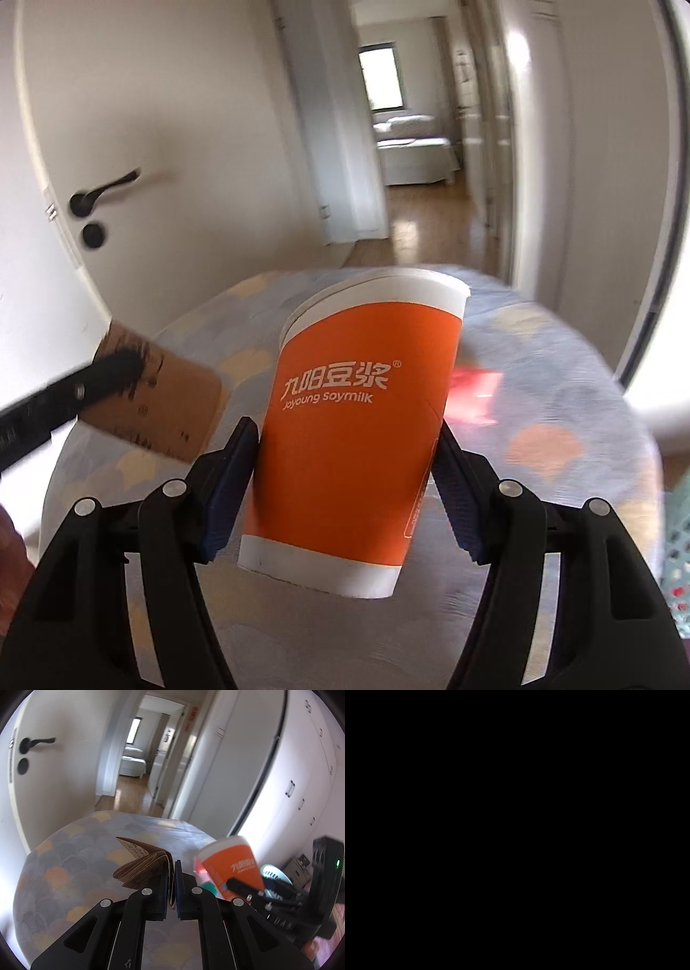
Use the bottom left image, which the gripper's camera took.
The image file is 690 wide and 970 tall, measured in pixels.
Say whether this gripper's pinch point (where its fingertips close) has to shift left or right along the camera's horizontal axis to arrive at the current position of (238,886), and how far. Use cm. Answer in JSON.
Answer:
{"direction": "right", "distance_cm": 7.8}

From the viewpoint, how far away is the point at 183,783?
42.69 inches

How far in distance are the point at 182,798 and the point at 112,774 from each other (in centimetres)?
150.2

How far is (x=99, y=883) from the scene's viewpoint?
19.4 cm

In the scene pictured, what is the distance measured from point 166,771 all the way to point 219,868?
2.161 metres

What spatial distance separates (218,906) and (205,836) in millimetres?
367

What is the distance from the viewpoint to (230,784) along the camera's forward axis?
80.7 centimetres

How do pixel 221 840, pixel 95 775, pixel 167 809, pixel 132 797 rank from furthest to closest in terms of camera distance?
pixel 132 797 > pixel 167 809 > pixel 95 775 > pixel 221 840

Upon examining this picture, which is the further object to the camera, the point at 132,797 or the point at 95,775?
the point at 132,797

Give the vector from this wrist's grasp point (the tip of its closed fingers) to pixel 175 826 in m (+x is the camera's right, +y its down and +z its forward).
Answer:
(0.011, -0.053, 0.275)

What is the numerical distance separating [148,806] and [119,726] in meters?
1.505

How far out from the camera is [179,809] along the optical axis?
1.238 meters

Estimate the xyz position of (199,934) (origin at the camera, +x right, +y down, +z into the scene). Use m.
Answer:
(0.045, 0.173, 0.173)

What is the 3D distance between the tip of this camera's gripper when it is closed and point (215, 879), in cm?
7.2

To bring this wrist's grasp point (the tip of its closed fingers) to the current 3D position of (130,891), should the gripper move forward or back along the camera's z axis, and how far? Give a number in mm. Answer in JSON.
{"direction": "forward", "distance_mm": 73}

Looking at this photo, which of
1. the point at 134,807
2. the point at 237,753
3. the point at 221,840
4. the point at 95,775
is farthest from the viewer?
the point at 134,807

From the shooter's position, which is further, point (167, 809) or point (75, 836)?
point (167, 809)

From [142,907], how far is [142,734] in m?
5.345

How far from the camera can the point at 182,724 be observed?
5.209 feet

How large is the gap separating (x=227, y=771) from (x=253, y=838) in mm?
523

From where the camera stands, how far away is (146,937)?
0.495ft

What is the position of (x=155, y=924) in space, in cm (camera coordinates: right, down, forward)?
(-2.7, 14.5, 17.2)

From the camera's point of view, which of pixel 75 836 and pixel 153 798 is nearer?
pixel 75 836

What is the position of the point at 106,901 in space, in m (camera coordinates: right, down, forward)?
(-0.037, 0.039, 0.062)

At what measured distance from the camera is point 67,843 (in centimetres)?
22.6

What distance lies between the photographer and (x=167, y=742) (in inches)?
84.92

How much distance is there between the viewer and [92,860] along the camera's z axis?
0.731ft
